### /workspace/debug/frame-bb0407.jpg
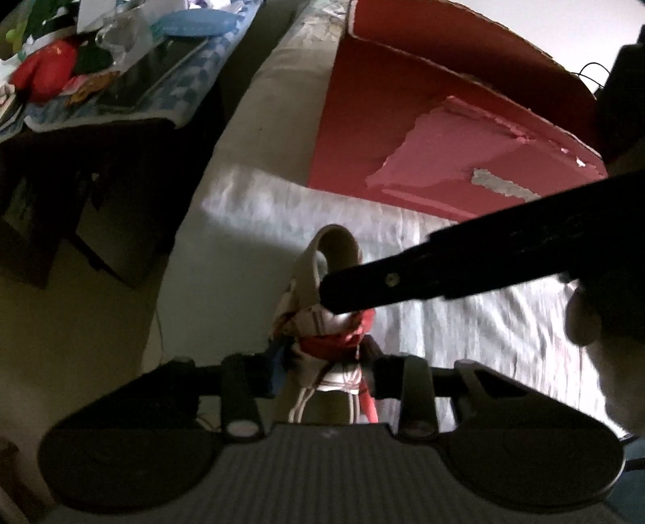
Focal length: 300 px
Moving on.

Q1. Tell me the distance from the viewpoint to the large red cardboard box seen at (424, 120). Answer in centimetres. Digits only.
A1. 14.7

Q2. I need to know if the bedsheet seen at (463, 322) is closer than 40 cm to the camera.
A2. Yes

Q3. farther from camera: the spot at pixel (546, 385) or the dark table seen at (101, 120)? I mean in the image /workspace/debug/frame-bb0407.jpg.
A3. dark table seen at (101, 120)

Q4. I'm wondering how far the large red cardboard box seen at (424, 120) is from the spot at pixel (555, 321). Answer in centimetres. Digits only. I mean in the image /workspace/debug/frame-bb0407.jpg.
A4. 22.8

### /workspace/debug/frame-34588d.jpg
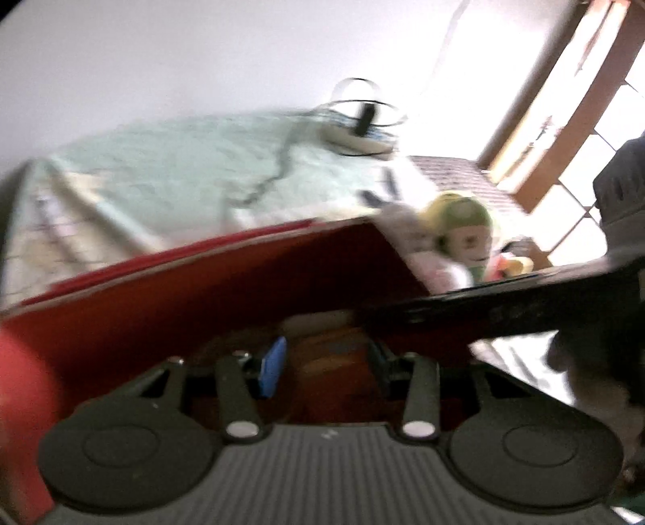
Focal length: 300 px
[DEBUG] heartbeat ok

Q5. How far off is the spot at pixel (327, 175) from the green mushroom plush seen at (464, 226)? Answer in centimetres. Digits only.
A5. 27.3

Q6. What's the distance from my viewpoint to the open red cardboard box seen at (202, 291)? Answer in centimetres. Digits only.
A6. 18.6

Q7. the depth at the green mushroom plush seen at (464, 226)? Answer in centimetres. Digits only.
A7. 31.4

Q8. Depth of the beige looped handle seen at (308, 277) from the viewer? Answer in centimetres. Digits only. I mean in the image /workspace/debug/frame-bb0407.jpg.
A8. 14.5

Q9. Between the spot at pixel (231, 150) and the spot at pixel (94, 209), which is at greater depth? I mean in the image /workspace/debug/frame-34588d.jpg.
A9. spot at pixel (231, 150)

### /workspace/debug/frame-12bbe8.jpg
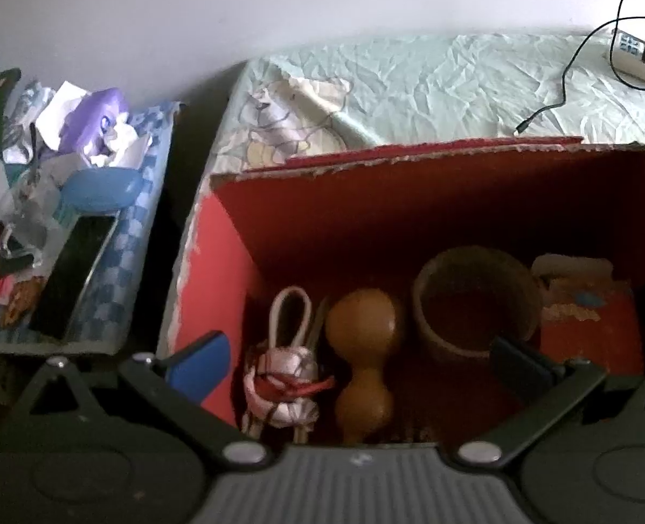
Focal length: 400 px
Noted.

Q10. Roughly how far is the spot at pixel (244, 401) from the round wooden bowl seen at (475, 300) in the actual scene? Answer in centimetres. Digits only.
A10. 18.3

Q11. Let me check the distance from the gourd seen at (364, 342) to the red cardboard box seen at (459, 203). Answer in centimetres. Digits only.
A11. 10.9

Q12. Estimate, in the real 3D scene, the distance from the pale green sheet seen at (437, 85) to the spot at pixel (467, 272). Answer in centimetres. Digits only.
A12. 31.8

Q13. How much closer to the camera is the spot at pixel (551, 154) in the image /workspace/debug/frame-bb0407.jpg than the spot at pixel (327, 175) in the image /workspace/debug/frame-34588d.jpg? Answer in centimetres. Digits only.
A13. 36.3

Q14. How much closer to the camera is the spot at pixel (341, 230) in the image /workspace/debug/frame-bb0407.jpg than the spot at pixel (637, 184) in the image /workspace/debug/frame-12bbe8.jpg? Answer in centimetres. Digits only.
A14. 5.7

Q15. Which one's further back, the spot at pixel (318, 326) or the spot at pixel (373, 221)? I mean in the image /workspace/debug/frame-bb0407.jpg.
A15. spot at pixel (373, 221)

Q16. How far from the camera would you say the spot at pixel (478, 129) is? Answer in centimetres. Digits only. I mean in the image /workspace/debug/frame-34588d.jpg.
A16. 110.7

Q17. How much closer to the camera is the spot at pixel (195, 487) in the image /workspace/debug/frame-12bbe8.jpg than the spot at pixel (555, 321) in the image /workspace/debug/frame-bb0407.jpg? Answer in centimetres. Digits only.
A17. 17.6

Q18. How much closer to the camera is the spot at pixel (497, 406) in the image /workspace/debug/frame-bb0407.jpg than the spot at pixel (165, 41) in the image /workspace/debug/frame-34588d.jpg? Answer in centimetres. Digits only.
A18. 27.0

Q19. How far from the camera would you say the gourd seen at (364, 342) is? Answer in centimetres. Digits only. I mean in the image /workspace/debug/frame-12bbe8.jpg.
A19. 24.9

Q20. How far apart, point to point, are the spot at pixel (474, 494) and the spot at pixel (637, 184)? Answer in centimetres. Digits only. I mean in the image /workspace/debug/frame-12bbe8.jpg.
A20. 26.6

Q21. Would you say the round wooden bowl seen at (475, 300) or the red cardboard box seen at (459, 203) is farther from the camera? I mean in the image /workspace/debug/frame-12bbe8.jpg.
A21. round wooden bowl

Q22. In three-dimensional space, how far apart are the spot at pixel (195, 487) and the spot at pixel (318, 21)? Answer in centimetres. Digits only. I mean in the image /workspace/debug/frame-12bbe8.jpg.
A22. 64.7

